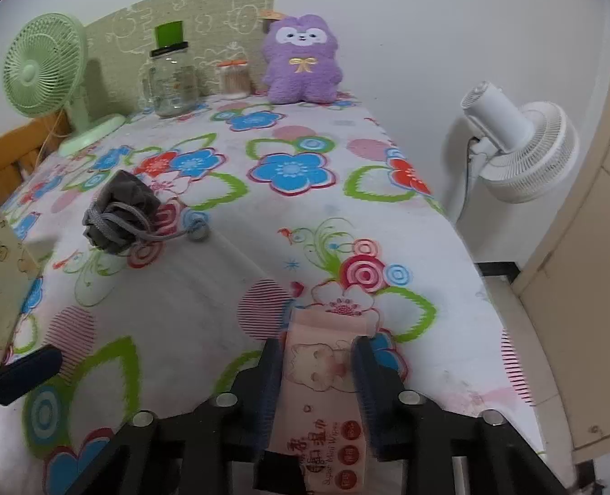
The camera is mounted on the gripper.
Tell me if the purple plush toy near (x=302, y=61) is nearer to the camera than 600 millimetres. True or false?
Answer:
True.
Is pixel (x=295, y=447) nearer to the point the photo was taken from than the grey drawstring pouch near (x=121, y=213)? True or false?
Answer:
True.
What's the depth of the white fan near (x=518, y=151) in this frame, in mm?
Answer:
432
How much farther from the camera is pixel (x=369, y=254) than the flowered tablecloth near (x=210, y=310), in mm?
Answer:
30
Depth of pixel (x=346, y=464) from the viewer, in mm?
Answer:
83
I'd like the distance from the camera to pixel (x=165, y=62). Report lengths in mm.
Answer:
361
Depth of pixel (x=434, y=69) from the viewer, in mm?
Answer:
507
